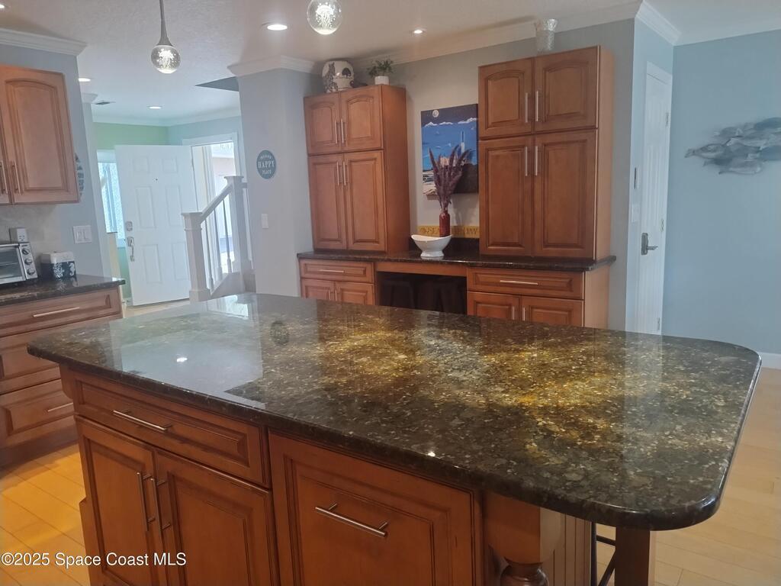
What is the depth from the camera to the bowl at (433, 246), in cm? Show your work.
Edges: (410, 236), (451, 238)
Actual size across the view: about 27.8 cm
Apparent size = sqrt((451 - 410)^2 + (238 - 236)^2) = 41 px
Focal length: about 560 px
Distance = focal length * actual size / apparent size = 560 * 27.8 / 41 = 379.7 cm
